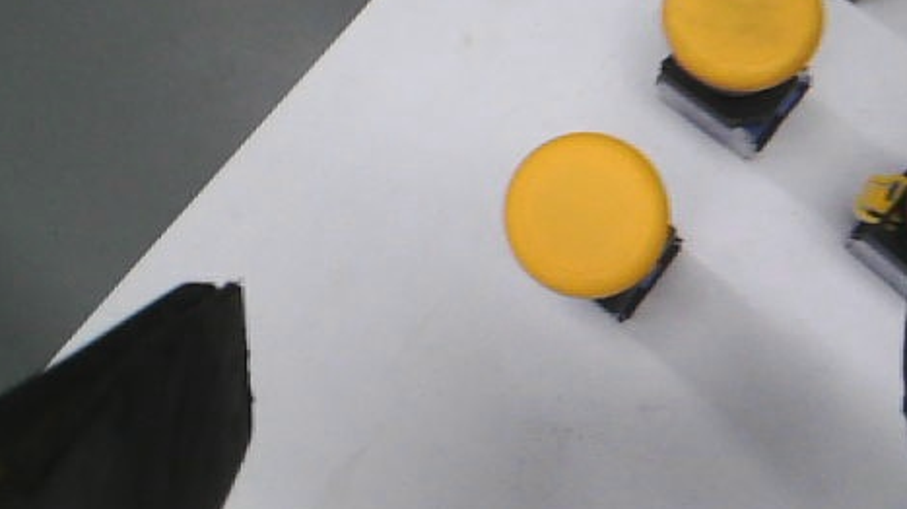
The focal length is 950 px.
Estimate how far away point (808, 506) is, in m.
0.265
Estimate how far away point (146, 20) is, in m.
1.198
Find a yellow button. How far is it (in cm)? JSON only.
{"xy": [587, 201], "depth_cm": 21.9}
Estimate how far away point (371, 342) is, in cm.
29.0
